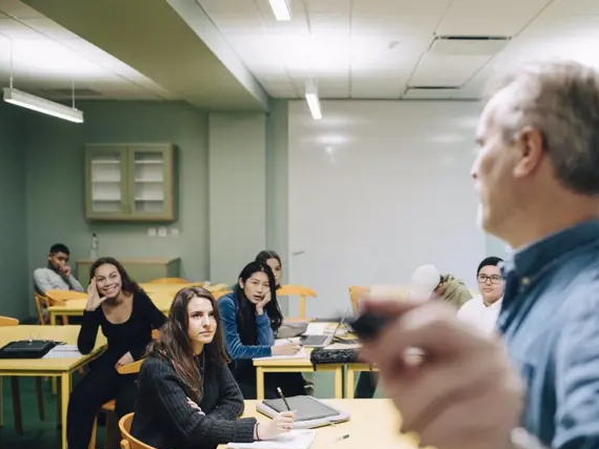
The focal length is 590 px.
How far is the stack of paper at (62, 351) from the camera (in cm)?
354.1
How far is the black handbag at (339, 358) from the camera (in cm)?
324.2
